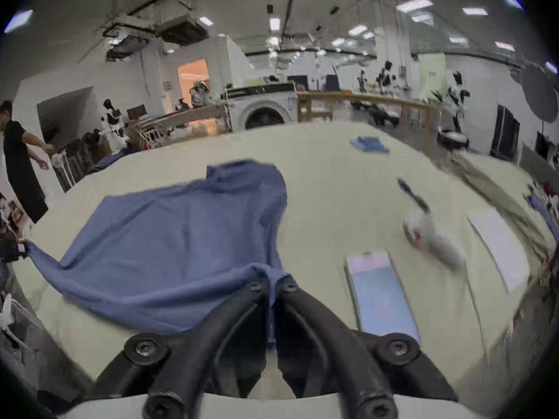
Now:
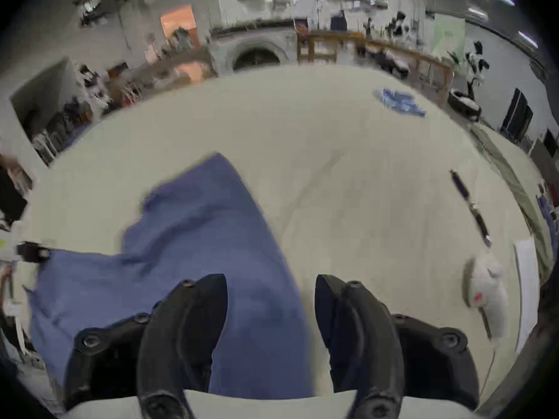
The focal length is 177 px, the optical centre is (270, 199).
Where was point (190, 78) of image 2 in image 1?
[208, 131]
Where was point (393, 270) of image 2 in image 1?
[349, 220]
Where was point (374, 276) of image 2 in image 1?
[336, 222]
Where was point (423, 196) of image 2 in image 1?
[371, 190]
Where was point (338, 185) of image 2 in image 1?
[316, 188]
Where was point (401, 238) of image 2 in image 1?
[354, 207]
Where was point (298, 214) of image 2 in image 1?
[294, 199]
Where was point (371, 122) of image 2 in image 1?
[342, 159]
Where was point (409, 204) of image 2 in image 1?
[360, 194]
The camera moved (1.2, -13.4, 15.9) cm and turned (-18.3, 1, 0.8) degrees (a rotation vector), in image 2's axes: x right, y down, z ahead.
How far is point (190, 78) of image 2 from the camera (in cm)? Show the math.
In image 1: (208, 131)
Lens distortion: too large to triangulate
Depth ~ 138.2 cm
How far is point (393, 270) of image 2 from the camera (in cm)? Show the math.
In image 1: (349, 220)
Lens distortion: too large to triangulate
Depth ~ 14.3 cm
